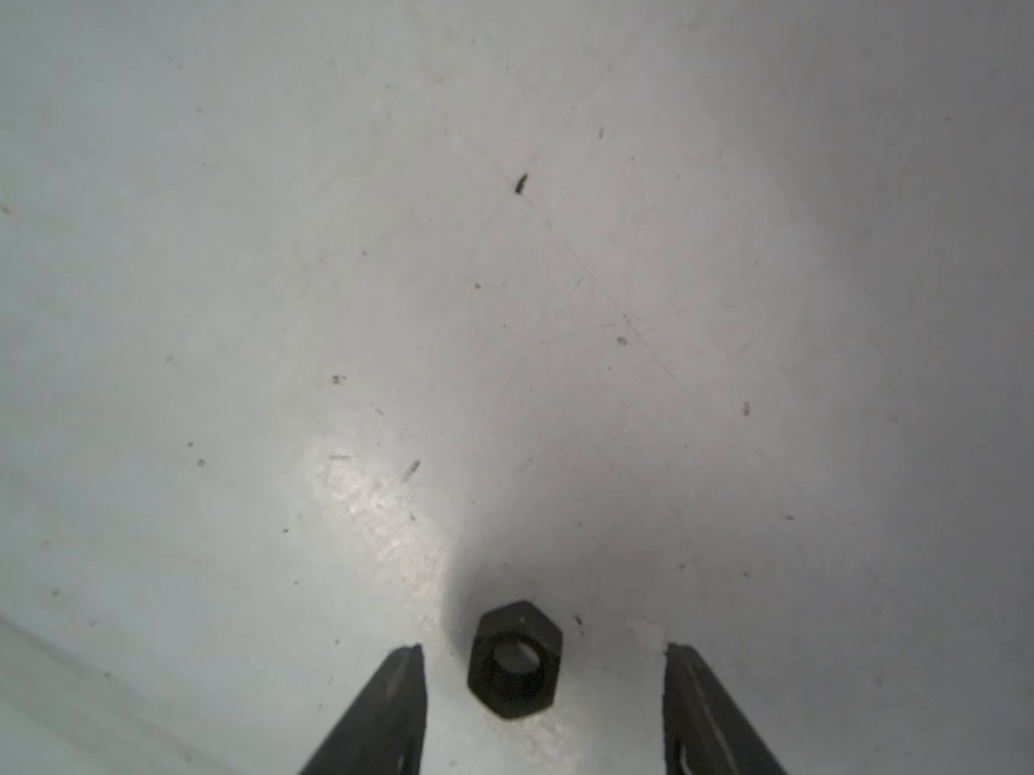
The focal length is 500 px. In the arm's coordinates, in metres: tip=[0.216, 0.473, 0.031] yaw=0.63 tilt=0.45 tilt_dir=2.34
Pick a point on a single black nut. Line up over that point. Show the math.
Single black nut: at (514, 660)
Going straight down, the gripper lands at: (555, 663)
Gap right in the image ≈ -0.008 m
Gap up in the image ≈ -0.001 m
Image right, in the arm's axes = (cos(yaw), sin(yaw)) = (cos(0.63), sin(0.63)) = (0.808, 0.589)
Image up, in the arm's axes = (-sin(yaw), cos(yaw)) = (-0.589, 0.808)
Move = gap right × image right + gap up × image up = -0.008 × (0.808, 0.589) + (-0.001) × (-0.589, 0.808) = (-0.006, -0.006) m
Target = tip + move = (0.216, 0.473) + (-0.006, -0.006) = (0.210, 0.467) m
Length of the move = √((-0.006)² + (-0.006)²) = 0.008 m
Lined up already (within 0.02 m)? 0.008 < 0.02, so yes
